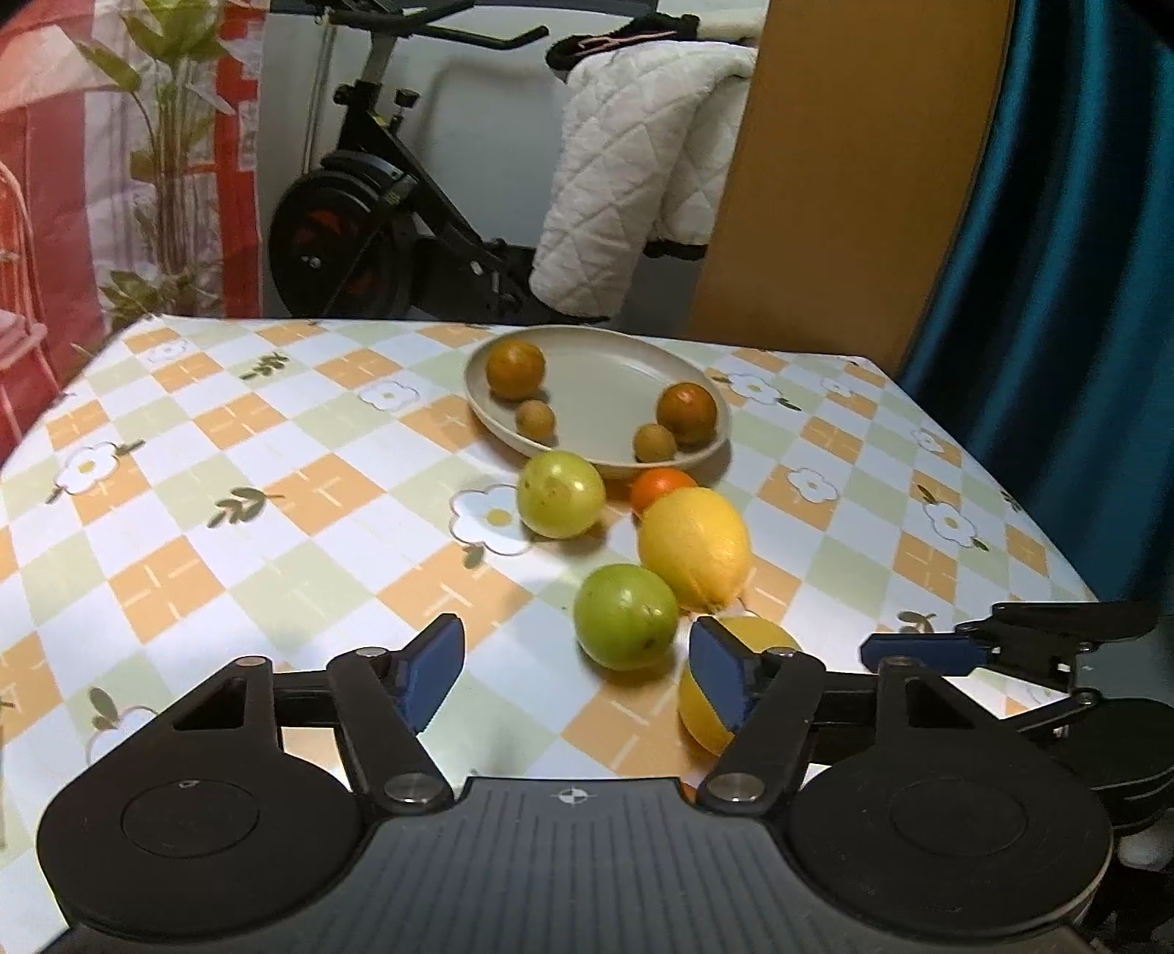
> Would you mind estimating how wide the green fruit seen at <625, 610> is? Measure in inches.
1.8
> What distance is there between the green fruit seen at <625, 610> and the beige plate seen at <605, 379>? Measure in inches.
10.2
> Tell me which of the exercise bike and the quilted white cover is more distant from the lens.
exercise bike
